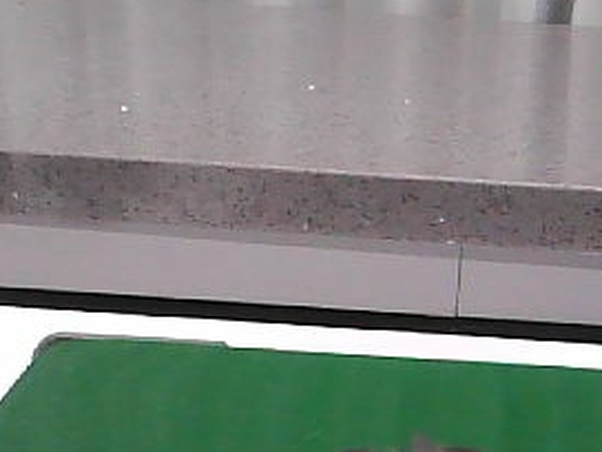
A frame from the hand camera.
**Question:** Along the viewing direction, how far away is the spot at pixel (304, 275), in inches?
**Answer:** 25.2 inches

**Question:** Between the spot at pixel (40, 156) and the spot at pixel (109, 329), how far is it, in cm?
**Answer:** 10.4 centimeters

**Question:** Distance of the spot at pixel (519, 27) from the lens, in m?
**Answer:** 1.086 meters

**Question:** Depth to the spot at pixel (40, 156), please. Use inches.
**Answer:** 24.8 inches

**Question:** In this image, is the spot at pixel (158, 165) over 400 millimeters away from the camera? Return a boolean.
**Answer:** True

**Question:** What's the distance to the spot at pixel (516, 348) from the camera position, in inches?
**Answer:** 24.2 inches

